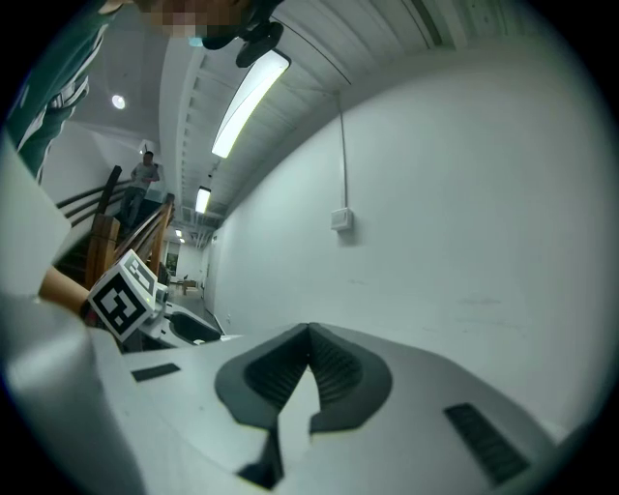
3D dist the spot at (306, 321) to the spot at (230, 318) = 58 inches.
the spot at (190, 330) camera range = 8 inches.
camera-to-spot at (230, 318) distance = 64 inches.
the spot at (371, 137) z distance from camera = 24 inches.
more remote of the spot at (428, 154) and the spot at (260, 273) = The spot at (260, 273).
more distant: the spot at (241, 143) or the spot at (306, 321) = The spot at (241, 143).
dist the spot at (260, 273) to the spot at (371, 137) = 47 inches.
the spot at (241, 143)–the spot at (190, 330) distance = 82 inches.
